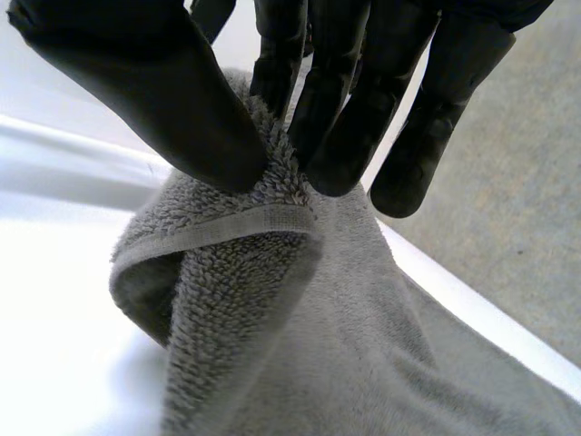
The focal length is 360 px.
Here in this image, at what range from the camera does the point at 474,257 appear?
0.66 m

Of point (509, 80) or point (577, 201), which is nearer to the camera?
point (577, 201)

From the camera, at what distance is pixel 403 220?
2.624 ft

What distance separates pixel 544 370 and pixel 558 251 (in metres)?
0.19

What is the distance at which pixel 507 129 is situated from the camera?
25.51 inches

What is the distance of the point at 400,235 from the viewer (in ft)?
2.60

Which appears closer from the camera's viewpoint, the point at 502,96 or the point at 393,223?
the point at 502,96

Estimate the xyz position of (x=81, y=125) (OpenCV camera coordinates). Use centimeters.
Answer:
(-34.1, -14.8, 58.7)

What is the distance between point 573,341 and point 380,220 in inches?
16.56

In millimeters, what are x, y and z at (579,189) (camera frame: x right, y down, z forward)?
(452, -40, 548)

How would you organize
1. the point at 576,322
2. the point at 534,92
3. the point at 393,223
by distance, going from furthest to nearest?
the point at 393,223 → the point at 534,92 → the point at 576,322

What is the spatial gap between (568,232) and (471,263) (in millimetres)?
159

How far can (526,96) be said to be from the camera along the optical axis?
63.1cm

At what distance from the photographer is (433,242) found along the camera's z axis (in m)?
0.73

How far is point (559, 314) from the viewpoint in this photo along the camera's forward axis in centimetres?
54.2

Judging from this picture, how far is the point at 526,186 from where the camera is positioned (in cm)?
60.8

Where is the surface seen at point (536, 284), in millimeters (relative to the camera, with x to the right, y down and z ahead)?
(403, 113, 572)

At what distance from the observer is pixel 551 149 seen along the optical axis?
587mm

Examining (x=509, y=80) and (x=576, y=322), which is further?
(x=509, y=80)

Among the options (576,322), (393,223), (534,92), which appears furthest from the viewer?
(393,223)

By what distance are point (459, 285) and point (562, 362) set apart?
0.590 feet

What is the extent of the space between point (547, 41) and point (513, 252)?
37.5cm

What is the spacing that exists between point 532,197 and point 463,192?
12.1cm
